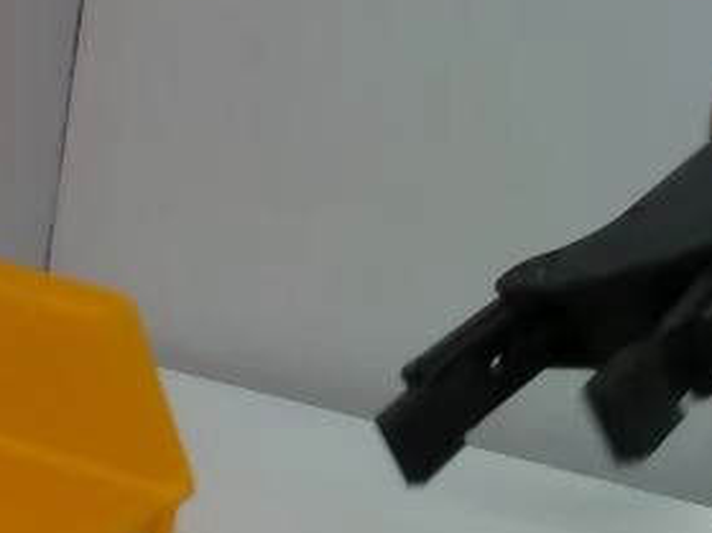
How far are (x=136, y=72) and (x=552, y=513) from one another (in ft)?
1.120

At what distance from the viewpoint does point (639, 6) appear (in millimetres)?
812

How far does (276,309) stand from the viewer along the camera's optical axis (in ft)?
2.891

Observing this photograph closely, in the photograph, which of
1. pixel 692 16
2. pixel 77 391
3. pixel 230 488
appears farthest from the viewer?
pixel 692 16

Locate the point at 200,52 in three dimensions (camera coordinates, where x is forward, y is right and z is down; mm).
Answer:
(868, -86, -119)

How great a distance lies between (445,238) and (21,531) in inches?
14.31

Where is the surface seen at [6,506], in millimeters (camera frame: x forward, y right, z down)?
(550, -122, 84)

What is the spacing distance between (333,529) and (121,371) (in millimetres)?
186

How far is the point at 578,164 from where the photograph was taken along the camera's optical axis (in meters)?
0.832

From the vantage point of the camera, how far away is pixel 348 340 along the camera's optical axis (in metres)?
0.874

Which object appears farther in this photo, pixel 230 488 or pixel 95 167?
pixel 95 167

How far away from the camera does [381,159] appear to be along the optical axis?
85.5cm

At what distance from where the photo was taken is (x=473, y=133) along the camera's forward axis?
0.841 m

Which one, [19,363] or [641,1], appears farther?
[641,1]

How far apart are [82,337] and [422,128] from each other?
1.157ft

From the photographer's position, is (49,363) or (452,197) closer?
(49,363)

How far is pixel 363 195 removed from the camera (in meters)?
0.860

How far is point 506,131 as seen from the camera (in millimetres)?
837

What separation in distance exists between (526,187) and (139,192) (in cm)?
22.1

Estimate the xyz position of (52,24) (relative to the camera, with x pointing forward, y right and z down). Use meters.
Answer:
(0.851, -0.164, -0.132)

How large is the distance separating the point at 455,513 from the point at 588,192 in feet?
0.670

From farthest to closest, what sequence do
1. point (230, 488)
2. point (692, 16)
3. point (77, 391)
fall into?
1. point (692, 16)
2. point (230, 488)
3. point (77, 391)

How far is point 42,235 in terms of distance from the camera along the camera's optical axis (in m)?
0.898
